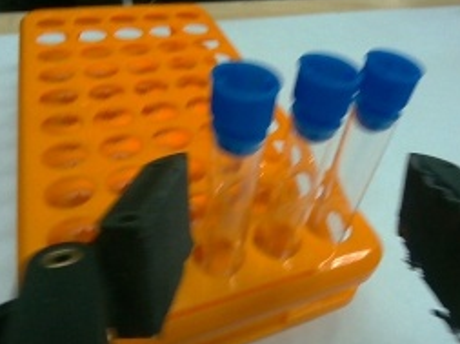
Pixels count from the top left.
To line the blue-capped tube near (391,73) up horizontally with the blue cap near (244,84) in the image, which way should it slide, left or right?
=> left
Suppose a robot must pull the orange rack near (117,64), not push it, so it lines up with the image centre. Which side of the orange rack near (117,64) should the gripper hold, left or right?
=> right
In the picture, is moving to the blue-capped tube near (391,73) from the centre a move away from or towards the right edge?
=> towards
